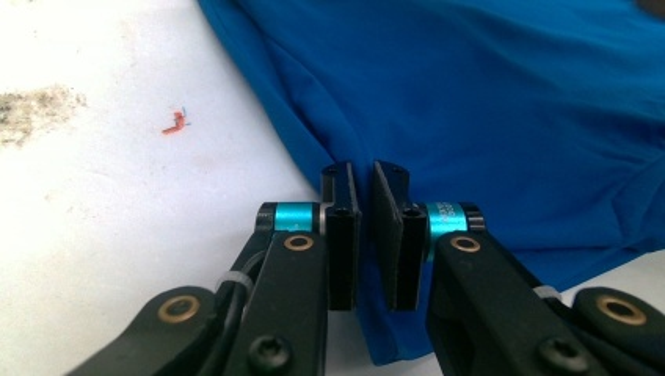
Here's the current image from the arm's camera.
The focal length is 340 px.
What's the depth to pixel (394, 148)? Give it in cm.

In camera coordinates, pixel (394, 148) has a depth of 12 cm.

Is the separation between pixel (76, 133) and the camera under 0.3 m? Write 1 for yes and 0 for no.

1

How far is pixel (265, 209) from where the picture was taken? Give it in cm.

Looking through the camera, pixel (265, 209) is about 9 cm away.

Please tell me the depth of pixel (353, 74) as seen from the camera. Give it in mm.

Looking through the camera, pixel (353, 74) is about 143 mm away.

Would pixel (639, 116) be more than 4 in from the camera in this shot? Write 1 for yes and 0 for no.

1

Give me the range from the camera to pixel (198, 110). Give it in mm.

In this image, the depth of pixel (198, 110) is roughly 131 mm.

